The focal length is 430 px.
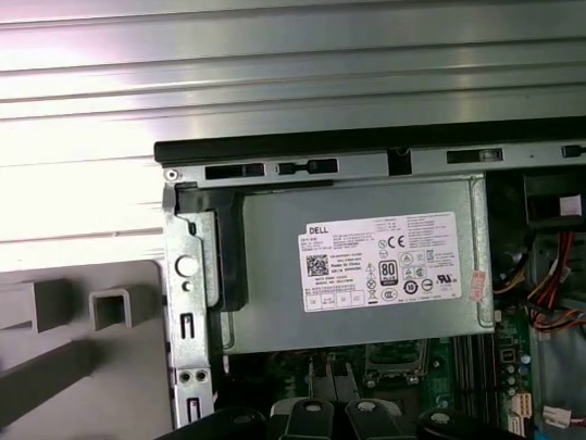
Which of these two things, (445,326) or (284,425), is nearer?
(284,425)

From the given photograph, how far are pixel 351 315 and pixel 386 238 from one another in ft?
0.135

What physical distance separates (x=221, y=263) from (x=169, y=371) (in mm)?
210

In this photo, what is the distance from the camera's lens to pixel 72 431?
0.355m

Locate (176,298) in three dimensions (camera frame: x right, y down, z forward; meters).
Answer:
(-0.052, 0.035, 0.193)

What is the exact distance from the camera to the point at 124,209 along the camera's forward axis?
14.57 inches

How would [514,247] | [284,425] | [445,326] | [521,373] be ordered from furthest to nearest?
[514,247], [521,373], [445,326], [284,425]

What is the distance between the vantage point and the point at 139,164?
37.1cm

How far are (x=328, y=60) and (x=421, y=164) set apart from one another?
0.671ft

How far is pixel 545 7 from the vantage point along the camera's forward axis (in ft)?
1.198

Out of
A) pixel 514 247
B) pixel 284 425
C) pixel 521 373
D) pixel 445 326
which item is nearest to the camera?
pixel 284 425

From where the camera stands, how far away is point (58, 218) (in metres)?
0.371

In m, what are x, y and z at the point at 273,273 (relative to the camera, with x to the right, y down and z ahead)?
(-0.009, 0.026, 0.207)

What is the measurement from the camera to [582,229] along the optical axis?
0.974ft

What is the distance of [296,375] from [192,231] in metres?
0.197

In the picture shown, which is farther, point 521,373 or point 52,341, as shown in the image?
point 52,341

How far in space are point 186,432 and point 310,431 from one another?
0.094 feet

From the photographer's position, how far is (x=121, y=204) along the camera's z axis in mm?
370

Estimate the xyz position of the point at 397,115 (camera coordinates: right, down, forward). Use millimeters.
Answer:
(89, -88, 366)

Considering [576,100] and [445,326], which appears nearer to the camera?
[445,326]

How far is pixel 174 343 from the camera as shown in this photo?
0.629 feet

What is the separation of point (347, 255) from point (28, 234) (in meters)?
0.298

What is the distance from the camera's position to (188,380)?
19.1cm
